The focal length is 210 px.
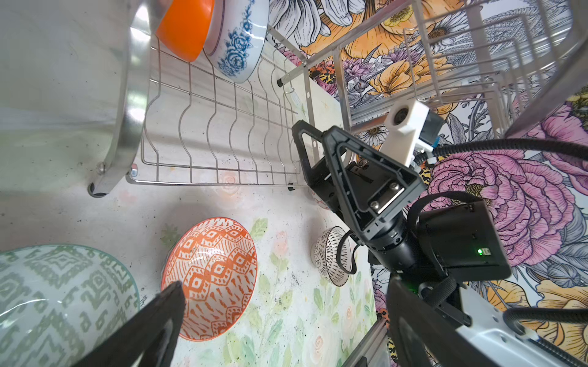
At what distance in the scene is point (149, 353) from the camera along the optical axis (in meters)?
0.078

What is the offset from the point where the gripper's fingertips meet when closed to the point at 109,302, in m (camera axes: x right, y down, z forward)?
(-0.155, 0.053, 0.087)

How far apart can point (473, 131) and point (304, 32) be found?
586 mm

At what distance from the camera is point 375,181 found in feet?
0.580

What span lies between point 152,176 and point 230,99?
18.0 cm

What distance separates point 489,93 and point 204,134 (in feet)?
1.201

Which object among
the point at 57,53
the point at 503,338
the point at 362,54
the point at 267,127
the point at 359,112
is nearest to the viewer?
the point at 57,53

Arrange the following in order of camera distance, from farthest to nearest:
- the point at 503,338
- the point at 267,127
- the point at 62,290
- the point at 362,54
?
the point at 362,54, the point at 267,127, the point at 503,338, the point at 62,290

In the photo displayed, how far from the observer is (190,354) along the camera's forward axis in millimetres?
249

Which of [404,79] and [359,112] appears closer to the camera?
[404,79]

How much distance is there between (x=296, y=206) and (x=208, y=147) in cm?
22.5

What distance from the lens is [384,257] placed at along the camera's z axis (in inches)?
9.66

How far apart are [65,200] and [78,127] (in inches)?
2.69

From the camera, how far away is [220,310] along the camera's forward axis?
0.824ft

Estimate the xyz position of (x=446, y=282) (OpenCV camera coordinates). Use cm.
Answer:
(17.0, 10.5, 21.8)

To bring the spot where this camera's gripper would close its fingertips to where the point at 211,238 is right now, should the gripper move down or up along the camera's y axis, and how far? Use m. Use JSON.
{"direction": "down", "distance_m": 0.025}

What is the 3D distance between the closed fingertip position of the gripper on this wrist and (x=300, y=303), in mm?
370

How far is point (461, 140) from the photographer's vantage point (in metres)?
0.653

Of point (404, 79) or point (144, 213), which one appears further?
point (404, 79)

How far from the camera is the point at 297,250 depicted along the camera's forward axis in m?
0.429

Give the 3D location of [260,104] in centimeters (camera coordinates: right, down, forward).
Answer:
(-5.3, -13.8, 42.1)

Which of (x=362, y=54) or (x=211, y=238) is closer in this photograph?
(x=211, y=238)

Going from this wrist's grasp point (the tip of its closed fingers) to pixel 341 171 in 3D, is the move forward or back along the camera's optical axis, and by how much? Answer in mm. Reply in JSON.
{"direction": "forward", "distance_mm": 69}

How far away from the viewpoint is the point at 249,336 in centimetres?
31.3

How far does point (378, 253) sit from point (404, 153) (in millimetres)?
113

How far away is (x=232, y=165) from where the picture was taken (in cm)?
34.1

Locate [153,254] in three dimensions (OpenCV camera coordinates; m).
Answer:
(-0.153, 0.084, 0.238)
